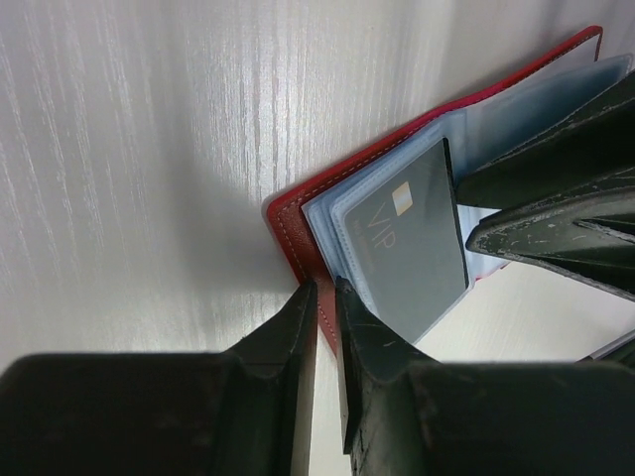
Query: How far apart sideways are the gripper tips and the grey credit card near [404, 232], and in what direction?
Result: right 3.1 centimetres
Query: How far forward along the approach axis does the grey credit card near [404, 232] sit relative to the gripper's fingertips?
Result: 1.8 centimetres
